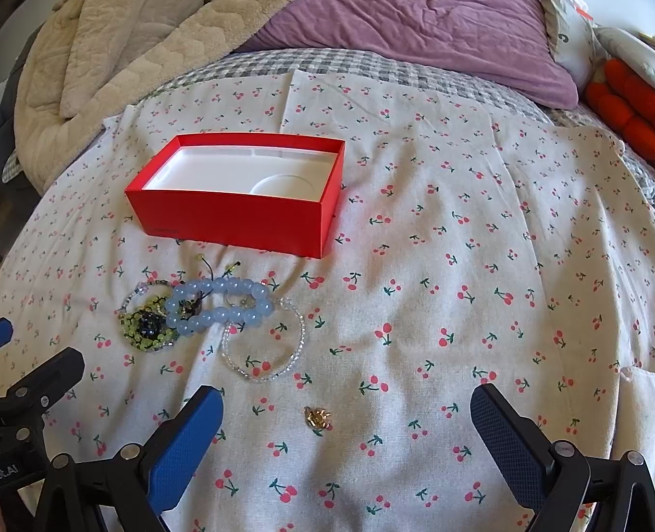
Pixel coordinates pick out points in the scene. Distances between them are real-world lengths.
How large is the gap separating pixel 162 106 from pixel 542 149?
589 mm

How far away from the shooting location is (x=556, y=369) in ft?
0.55

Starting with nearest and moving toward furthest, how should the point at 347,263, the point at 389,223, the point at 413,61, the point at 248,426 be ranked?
the point at 248,426 < the point at 347,263 < the point at 389,223 < the point at 413,61

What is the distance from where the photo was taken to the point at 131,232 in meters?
0.24

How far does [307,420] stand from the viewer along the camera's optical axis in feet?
0.53

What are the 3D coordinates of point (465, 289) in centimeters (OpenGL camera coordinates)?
(10.9, -1.6, -21.5)

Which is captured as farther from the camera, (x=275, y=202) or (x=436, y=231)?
(x=436, y=231)

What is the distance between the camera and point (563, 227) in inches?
9.95

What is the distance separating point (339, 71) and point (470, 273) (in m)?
0.36

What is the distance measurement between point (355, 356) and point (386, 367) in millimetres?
21

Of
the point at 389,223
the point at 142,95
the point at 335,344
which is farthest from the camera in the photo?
the point at 142,95

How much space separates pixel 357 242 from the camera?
0.24 m

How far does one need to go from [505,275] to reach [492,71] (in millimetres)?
524

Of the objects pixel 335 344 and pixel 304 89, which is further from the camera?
pixel 304 89

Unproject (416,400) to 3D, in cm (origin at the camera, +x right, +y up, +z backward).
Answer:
(5.6, -8.3, -16.5)

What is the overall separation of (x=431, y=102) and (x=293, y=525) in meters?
0.47

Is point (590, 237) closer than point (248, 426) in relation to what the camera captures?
No

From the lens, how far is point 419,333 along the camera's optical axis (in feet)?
0.64

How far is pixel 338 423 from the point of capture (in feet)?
0.53

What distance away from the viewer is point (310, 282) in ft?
0.71

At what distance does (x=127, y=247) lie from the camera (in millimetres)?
237

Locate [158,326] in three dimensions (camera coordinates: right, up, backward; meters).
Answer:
(-0.130, -0.042, -0.197)

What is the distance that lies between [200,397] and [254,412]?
8.7cm
